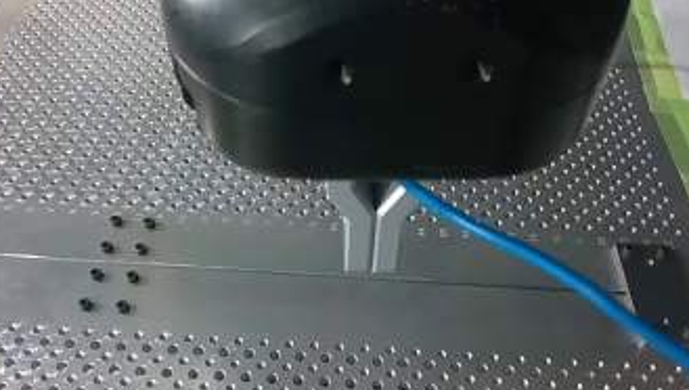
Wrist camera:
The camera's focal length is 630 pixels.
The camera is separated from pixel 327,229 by 0.575 metres.
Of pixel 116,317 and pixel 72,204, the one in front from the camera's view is pixel 116,317.
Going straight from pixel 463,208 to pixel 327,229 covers 0.131 metres.
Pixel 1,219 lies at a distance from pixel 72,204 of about 0.062 metres.
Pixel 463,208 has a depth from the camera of 0.600 metres.
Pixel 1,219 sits 0.568 metres from the camera.
